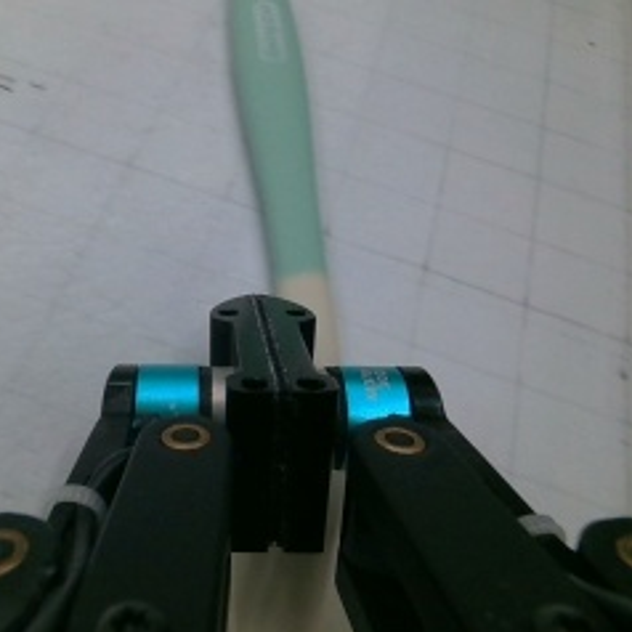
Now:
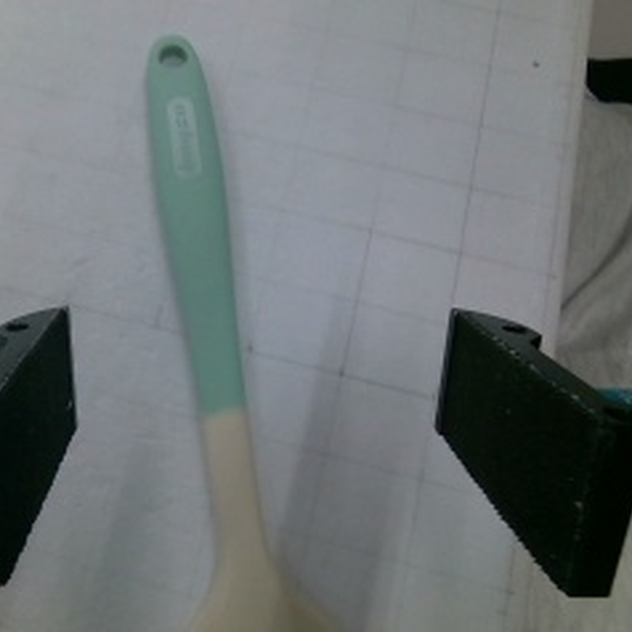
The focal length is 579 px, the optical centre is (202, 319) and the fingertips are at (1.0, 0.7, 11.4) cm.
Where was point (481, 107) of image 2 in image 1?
[546, 67]
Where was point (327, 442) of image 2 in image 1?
[413, 331]
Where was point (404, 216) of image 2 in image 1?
[481, 140]
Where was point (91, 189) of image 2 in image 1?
[165, 72]
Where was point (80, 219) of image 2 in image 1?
[151, 94]
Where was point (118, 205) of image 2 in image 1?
[192, 89]
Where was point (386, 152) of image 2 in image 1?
[459, 87]
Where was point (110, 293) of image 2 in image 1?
[177, 162]
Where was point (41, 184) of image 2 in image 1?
[111, 60]
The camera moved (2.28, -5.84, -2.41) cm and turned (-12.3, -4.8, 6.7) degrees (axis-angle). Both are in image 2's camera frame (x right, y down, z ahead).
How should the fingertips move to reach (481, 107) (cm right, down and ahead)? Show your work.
Same point in image 1: (546, 67)
Lens distortion: small
Without the rotation = (546, 67) rotated by (12.3, 4.8, -6.7) degrees = (625, -173)
Parallax in y = -173 - 107 = -280 px
Pixels from centre = -173 - 319 = -492 px
Depth = (focal length · move down - pixels from centre · move ahead) / parallax = (579 · (-5.84) - (-492) · (-2.41)) / (-280) = (-3381.36 - 1185.72) / (-280) = -4567.08 / (-280) = 16.3 cm
Right of the camera = (x - centre x) · depth / focal length = (481 - 202) · 16.3 / 579 = 7.9 cm
Down from the camera = (y - centre y) · depth / focal length = (107 - 319) · 16.3 / 579 = -6.0 cm
From the fingertips = (right, down, depth) - fingertips = (7.9, -6.0, 16.3) - (1.0, 0.7, 11.4) = (6.9, -6.7, 4.9) cm
Would closing now pinch that exact spot? no
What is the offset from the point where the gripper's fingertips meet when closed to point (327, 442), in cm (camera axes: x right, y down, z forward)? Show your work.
Same point in image 1: (413, 331)
Lens distortion: small
Without the rotation = (413, 331) rotated by (12.3, 4.8, -6.7) degrees = (468, 174)
Parallax in y = 174 - 442 = -268 px
Pixels from centre = 174 - 319 = -145 px
Depth = (focal length · move down - pixels from centre · move ahead) / parallax = (579 · (-5.84) - (-145) · (-2.41)) / (-268) = (-3381.36 - 349.45) / (-268) = -3730.81 / (-268) = 13.9 cm
Right of the camera = (x - centre x) · depth / focal length = (327 - 202) · 13.9 / 579 = 3.0 cm
Down from the camera = (y - centre y) · depth / focal length = (442 - 319) · 13.9 / 579 = 3.0 cm
From the fingertips = (right, down, depth) - fingertips = (3.0, 3.0, 13.9) - (1.0, 0.7, 11.4) = (2.0, 2.3, 2.5) cm
Would closing now pinch that exact spot? no
